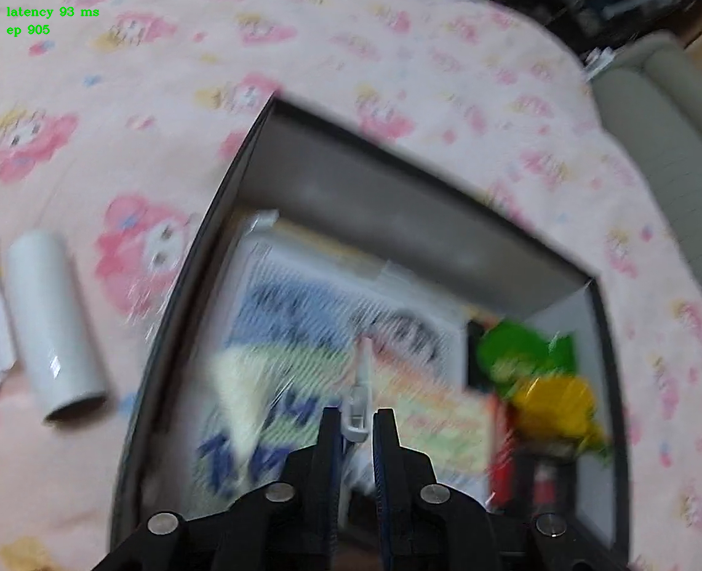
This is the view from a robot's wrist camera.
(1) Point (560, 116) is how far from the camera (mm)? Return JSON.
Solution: {"answer_mm": 610}
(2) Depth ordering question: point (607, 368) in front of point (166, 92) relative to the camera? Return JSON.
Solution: {"answer": true}
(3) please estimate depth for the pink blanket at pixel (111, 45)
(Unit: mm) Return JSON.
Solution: {"answer_mm": 288}
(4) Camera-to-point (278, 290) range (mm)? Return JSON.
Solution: {"answer_mm": 212}
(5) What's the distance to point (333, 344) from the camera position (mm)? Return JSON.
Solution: {"answer_mm": 210}
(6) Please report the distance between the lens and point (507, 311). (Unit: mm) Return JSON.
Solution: {"answer_mm": 333}
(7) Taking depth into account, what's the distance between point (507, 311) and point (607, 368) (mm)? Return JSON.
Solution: {"answer_mm": 112}
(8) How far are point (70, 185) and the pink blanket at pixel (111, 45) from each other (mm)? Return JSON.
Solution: {"answer_mm": 219}
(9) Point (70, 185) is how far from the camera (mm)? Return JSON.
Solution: {"answer_mm": 206}
